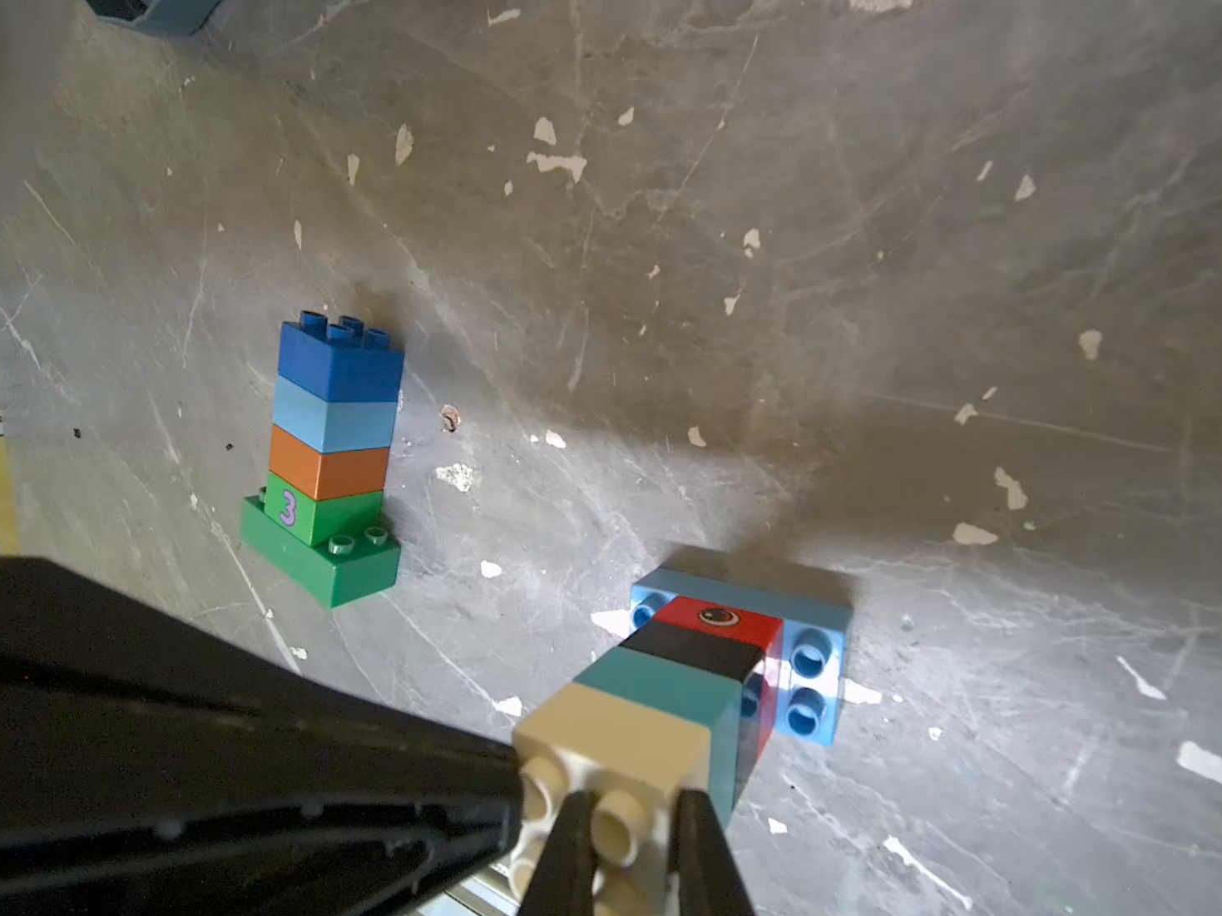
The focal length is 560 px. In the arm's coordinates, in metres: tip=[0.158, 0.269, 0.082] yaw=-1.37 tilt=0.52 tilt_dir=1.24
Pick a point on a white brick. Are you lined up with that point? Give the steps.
White brick: pixel (613, 750)
Where the gripper would land: (628, 822)
Error right in the picture ≈ 0.000 m
Error up in the picture ≈ 0.015 m
Picture right, in the arm's axes = (cos(yaw), sin(yaw)) = (cos(-1.37), sin(-1.37)) = (0.199, -0.980)
Picture up, in the arm's axes = (-sin(yaw), cos(yaw)) = (0.980, 0.199)
Move = error right * picture right + error up * picture up = 0.000 * (0.199, -0.980) + 0.015 * (0.980, 0.199) = (0.015, 0.003) m
Target = tip + move = (0.158, 0.269) + (0.015, 0.003) = (0.173, 0.272) m
Length of the move = sqrt(0.015^2 + 0.003^2) = 0.015 m
Lined up (within 0.02 m)? 0.015 < 0.02, so yes
